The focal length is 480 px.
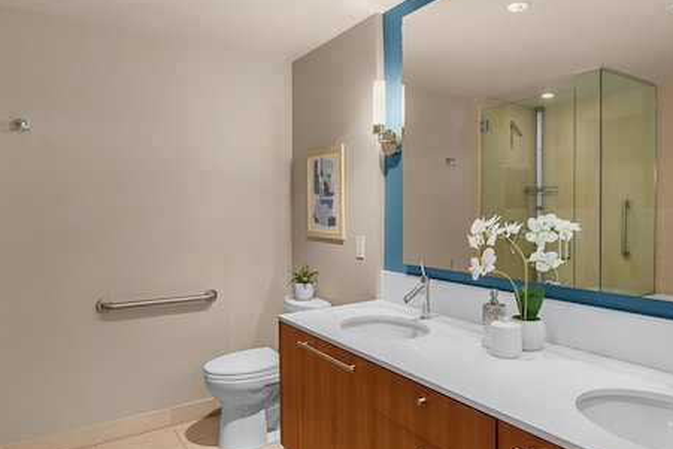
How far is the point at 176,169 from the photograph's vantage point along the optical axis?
118 inches

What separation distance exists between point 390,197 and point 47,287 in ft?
6.26

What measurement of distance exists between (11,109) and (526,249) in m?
2.62

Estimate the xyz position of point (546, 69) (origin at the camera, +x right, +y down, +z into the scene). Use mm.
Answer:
(790, -582, 1755)

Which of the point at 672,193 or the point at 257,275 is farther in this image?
the point at 257,275

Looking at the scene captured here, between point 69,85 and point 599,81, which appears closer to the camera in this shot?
point 599,81

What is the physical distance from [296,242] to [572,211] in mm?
2016

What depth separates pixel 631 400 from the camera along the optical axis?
4.13ft

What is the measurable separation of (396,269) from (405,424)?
1.09 m

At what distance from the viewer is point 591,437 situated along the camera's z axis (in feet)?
3.28

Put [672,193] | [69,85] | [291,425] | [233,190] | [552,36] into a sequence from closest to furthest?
[672,193] < [552,36] < [291,425] < [69,85] < [233,190]

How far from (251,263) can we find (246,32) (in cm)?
146

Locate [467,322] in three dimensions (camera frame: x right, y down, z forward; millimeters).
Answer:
(568, 424, 2055)

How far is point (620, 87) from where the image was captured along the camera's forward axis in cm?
152

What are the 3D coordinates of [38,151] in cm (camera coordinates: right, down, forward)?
(-159, -39, 262)

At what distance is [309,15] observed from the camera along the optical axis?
257 cm

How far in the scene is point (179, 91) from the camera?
2.98m

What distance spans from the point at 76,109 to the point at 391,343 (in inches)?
86.1

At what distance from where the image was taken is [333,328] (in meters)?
1.98

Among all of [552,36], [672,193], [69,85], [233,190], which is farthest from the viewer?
[233,190]

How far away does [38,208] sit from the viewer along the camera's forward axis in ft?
8.61

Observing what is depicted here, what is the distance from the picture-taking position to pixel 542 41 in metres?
1.77

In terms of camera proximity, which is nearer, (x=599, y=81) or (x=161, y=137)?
(x=599, y=81)
